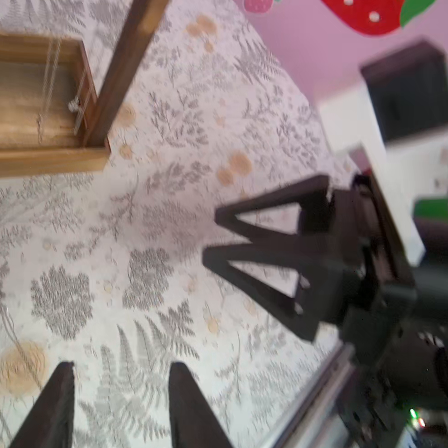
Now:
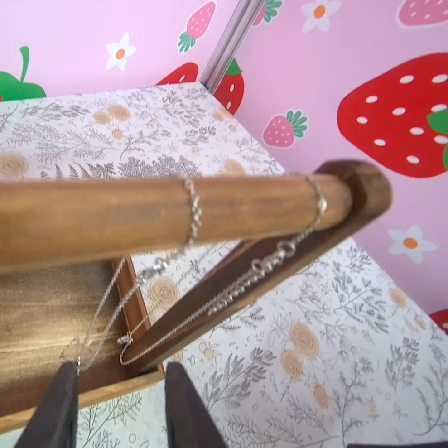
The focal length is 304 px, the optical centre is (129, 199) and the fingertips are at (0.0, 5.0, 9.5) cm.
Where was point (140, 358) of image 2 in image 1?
[90, 131]
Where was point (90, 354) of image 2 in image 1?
[53, 141]
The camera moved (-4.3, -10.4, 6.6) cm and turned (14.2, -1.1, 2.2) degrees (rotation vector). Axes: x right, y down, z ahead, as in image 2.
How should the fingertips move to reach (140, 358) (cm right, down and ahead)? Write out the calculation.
Match in image 1: (90, 131)
Lens distortion: small, but non-square pixels can throw off triangulation
Depth by eye ≈ 25.4 cm
Right of the camera ≈ 1.0 cm
Down from the camera ≈ 12.4 cm
Offset = (right, down, depth) - fingertips = (1.0, 12.4, 25.4) - (0.0, 5.0, 9.5) = (1.0, 7.4, 15.9) cm
Would closing now pinch that exact spot? no
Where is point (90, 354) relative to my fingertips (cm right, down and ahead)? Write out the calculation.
Match in image 1: (53, 141)
Lens distortion: small, but non-square pixels can throw off triangulation
Depth by eye ≈ 27.8 cm
Right of the camera ≈ -3.5 cm
Down from the camera ≈ 13.2 cm
Offset = (right, down, depth) - fingertips = (-3.5, 13.2, 27.8) - (0.0, 5.0, 9.5) = (-3.5, 8.2, 18.3) cm
Would closing now pinch that exact spot? no
